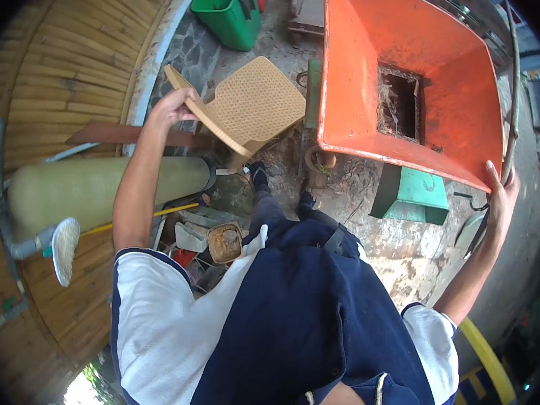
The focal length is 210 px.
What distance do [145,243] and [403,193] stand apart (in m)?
0.62

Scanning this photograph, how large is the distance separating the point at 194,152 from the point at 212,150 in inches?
6.19

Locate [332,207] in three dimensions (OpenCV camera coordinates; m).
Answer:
(0.450, 0.034, 1.458)

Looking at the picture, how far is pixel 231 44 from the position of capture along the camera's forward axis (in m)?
1.19

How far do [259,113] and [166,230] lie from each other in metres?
1.06

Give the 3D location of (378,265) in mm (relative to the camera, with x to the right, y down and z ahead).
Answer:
(894, 511, 1482)

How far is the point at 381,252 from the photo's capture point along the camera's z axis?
4.830 feet

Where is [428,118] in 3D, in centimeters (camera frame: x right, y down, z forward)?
(38.6, -21.0, 36.6)

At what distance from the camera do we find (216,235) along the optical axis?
4.384ft

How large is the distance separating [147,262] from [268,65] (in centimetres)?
95.2

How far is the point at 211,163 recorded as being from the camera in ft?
4.82

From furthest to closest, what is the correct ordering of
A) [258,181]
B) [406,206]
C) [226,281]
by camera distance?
1. [258,181]
2. [406,206]
3. [226,281]

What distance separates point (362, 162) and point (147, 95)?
4.502 feet

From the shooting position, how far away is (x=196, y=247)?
49.02 inches

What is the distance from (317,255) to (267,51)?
1.55 meters

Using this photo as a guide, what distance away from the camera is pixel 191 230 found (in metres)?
1.27

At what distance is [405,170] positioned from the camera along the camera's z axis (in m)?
0.48

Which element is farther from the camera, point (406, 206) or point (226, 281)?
point (406, 206)

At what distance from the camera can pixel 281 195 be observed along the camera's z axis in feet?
4.83

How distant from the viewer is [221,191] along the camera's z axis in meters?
1.52

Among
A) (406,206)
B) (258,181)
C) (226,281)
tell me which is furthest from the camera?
(258,181)
